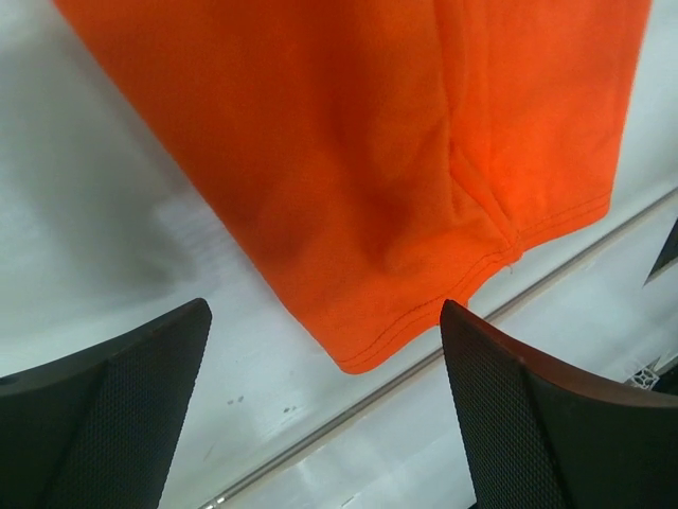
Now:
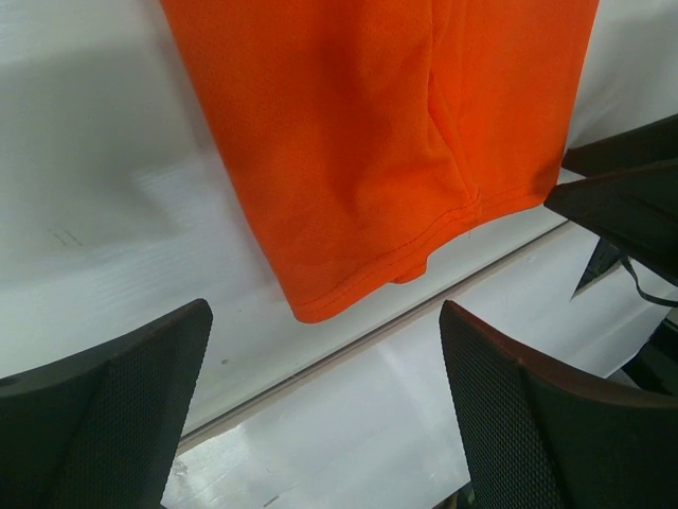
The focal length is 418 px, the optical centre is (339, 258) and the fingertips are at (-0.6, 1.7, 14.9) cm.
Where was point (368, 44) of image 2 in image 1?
[379, 137]
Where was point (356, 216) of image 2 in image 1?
[388, 280]
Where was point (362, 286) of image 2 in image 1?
[403, 336]
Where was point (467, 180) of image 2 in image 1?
[503, 227]
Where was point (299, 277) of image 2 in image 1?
[340, 338]
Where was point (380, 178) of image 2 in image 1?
[408, 245]
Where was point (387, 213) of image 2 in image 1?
[419, 272]
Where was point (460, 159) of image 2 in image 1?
[492, 210]
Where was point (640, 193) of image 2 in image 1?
out of view
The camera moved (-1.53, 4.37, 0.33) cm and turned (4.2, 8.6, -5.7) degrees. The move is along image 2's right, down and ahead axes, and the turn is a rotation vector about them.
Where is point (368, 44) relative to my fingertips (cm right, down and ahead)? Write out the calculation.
In image 1: (379, 137)
Lens distortion: small
Corrected for the turn = (379, 137) rotated by (-4.2, -8.6, 5.7) degrees = (326, 171)
Parallax in y = 171 - 44 = 127 px
Pixels from centre = 171 - 258 = -87 px
Depth = (focal length · move down - pixels from centre · move ahead) / parallax = (418 · 4.37 - (-87) · 0.33) / 127 = (1826.66 - (-28.71)) / 127 = 1855.37 / 127 = 14.6 cm
Right of the camera = (x - centre x) · depth / focal length = (368 - 339) · 14.6 / 418 = 1.0 cm
Down from the camera = (y - centre y) · depth / focal length = (44 - 258) · 14.6 / 418 = -7.5 cm
Offset = (right, down, depth) - fingertips = (1.0, -7.5, 14.6) - (-0.6, 1.7, 14.9) = (1.6, -9.2, -0.3) cm
Would closing now pinch that exact spot? no
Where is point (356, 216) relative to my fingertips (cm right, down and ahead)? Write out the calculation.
In image 1: (388, 280)
Lens distortion: small
Corrected for the turn = (388, 280) rotated by (-4.2, -8.6, 5.7) degrees = (321, 312)
Parallax in y = 312 - 216 = 96 px
Pixels from centre = 312 - 258 = 54 px
Depth = (focal length · move down - pixels from centre · move ahead) / parallax = (418 · 4.37 - 54 · 0.33) / 96 = (1826.66 - 17.82) / 96 = 1808.84 / 96 = 18.8 cm
Right of the camera = (x - centre x) · depth / focal length = (356 - 339) · 18.8 / 418 = 0.8 cm
Down from the camera = (y - centre y) · depth / focal length = (216 - 258) · 18.8 / 418 = -1.9 cm
Offset = (right, down, depth) - fingertips = (0.8, -1.9, 18.8) - (-0.6, 1.7, 14.9) = (1.4, -3.6, 3.9) cm
Would closing now pinch that exact spot? no
